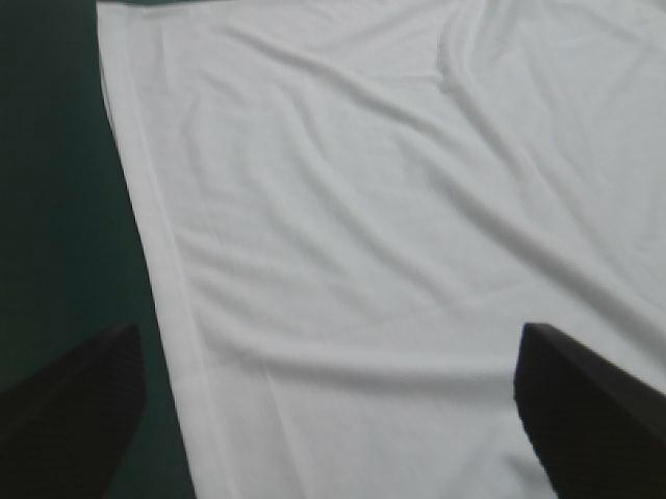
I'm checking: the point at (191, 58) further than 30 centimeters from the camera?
Yes

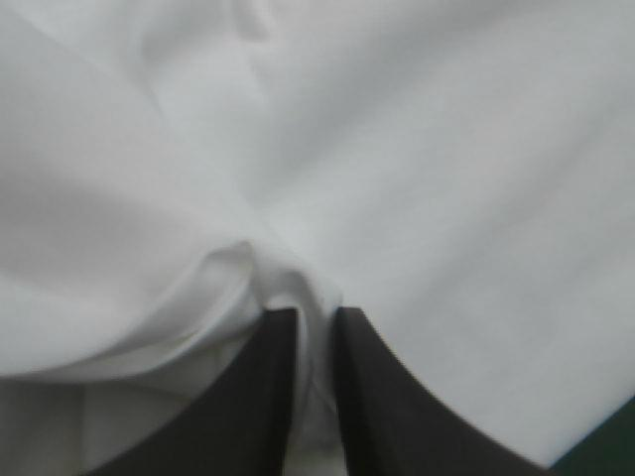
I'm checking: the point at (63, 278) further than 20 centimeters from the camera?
No

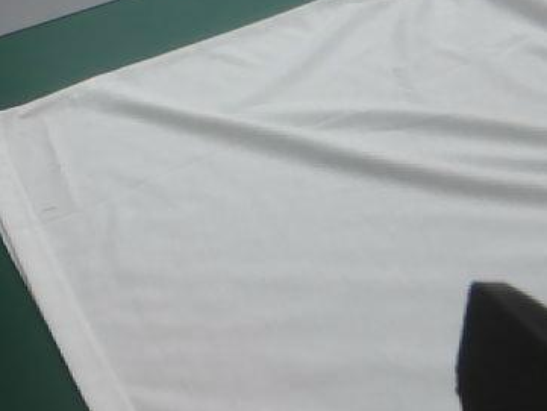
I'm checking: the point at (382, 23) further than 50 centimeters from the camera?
Yes

